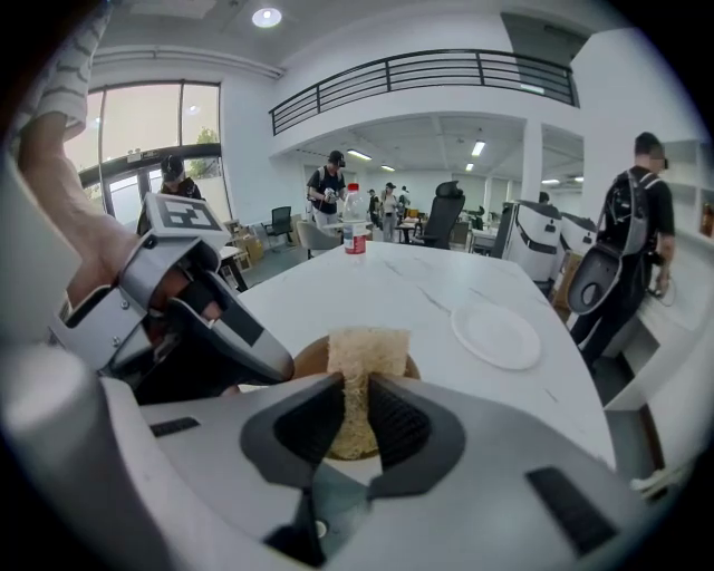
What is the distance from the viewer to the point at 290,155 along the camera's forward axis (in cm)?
366.3

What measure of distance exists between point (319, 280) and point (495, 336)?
1.251 ft

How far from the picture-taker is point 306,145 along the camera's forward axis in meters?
3.37

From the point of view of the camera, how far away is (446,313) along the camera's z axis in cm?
28.0

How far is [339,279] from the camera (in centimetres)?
41.6

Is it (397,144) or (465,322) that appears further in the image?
(397,144)

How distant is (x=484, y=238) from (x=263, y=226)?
4201 mm

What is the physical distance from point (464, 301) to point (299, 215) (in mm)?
4891

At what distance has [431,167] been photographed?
4.91 meters

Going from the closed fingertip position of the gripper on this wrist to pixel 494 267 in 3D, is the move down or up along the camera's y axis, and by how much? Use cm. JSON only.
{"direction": "up", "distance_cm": 12.4}

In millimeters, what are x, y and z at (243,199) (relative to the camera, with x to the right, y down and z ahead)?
(-2548, -1988, 3032)

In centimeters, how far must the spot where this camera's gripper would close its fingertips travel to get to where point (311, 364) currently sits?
7.1

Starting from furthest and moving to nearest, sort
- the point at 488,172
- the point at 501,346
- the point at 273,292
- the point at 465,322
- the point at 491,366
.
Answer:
the point at 488,172
the point at 273,292
the point at 465,322
the point at 501,346
the point at 491,366

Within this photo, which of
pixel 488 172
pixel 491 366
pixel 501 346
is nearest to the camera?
pixel 491 366

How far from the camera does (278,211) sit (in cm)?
305.0

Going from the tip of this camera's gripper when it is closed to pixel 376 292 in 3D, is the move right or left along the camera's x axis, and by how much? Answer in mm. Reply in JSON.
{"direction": "right", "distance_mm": 44}

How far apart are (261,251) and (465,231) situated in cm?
491.4

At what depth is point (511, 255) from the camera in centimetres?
145.9

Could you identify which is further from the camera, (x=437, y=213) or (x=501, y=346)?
(x=437, y=213)

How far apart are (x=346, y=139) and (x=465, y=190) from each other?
4.59 metres

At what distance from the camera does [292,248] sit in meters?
3.79

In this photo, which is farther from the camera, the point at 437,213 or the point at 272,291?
the point at 437,213

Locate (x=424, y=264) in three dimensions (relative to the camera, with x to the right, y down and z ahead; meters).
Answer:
(0.197, -0.072, 0.484)

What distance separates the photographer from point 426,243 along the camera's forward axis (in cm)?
143.6

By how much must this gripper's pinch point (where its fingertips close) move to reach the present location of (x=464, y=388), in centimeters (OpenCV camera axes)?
(12.8, 6.1, 5.1)

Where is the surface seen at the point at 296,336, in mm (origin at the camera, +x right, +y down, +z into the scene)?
(-97, 73, 246)

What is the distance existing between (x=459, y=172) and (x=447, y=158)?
1291 millimetres
